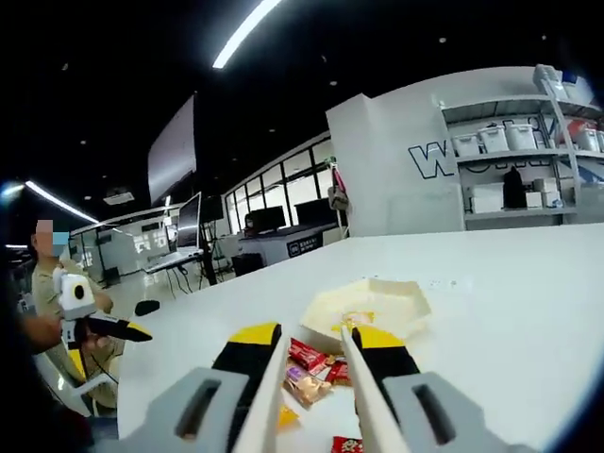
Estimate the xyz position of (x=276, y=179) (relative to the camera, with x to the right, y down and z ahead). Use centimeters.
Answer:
(-88.9, -136.6, 459.5)

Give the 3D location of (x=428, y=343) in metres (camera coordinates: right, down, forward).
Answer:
(0.152, 0.141, 0.204)

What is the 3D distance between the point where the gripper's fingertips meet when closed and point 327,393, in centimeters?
12.0

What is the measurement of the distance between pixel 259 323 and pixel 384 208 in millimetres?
2330

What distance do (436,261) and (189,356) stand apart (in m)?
0.63

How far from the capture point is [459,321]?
0.22m

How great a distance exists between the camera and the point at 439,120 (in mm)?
1801

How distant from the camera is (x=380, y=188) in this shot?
7.785 ft

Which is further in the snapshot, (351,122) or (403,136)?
(351,122)

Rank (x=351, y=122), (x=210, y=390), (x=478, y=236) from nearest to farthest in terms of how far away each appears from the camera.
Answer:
(x=210, y=390) < (x=478, y=236) < (x=351, y=122)

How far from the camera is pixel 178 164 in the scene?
0.63 meters

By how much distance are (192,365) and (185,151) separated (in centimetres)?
71.5

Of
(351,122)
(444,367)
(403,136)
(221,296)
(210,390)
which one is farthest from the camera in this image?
(351,122)

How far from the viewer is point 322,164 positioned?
363.6 cm

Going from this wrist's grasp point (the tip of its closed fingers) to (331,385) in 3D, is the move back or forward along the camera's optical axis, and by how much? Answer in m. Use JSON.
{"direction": "forward", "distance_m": 0.042}

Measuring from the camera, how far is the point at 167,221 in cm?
495.9

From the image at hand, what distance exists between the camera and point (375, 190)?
7.946ft

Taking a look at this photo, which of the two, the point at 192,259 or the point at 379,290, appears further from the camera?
the point at 192,259

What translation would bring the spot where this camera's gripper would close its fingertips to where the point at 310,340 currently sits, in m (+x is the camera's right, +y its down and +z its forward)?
(-0.017, 0.106, 0.152)

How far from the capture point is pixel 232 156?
3.69 metres

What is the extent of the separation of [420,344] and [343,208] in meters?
2.52

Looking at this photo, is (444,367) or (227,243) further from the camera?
(227,243)

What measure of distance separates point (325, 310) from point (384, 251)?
0.48m

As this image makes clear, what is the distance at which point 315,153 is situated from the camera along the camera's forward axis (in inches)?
144.66

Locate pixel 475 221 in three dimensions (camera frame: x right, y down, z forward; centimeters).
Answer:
(179.7, -17.0, 167.9)

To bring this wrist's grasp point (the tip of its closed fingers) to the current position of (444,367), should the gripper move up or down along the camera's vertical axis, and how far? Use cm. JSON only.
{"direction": "down", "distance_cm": 9.3}

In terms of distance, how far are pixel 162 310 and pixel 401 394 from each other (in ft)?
2.14
